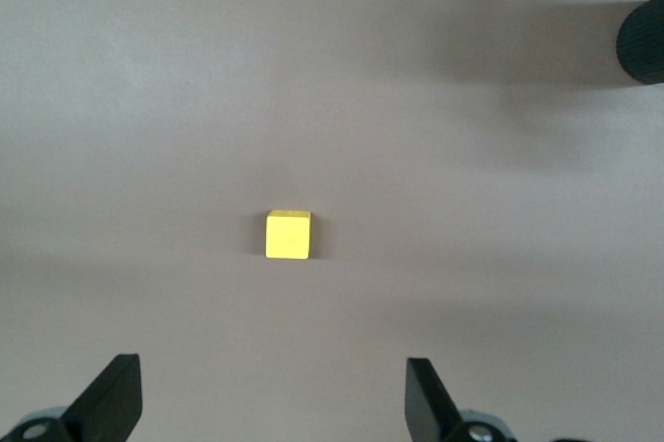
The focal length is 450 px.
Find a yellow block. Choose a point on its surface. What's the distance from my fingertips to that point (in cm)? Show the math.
Where the fingertips would meet: pixel (277, 369), depth ≈ 16.4 cm
Yellow block: pixel (287, 226), depth ≈ 51.8 cm
Forward = object depth − fingertip depth = 51.8 − 16.4 = 35.4 cm
Right of the fingertips ≈ -1.2 cm
Down from the fingertips ≈ -3.4 cm
Total distance = √(forward² + right² + down²) = √(35.4² + (-1.2)² + (-3.4)²) = 35.6 cm
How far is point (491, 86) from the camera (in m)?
0.54
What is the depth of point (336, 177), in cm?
56.2
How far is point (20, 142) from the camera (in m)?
0.57
